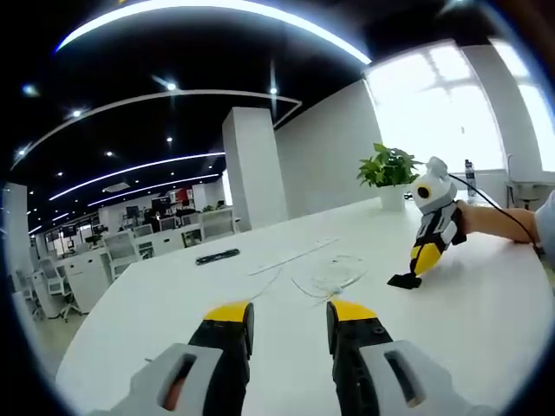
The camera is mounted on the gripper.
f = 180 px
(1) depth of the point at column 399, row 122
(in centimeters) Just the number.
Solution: 186.0
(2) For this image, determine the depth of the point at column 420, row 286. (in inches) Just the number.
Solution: 8.0
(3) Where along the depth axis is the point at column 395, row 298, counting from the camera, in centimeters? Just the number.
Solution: 20.2
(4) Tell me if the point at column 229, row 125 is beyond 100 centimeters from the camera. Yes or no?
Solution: yes
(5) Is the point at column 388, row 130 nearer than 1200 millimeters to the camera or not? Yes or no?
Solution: no
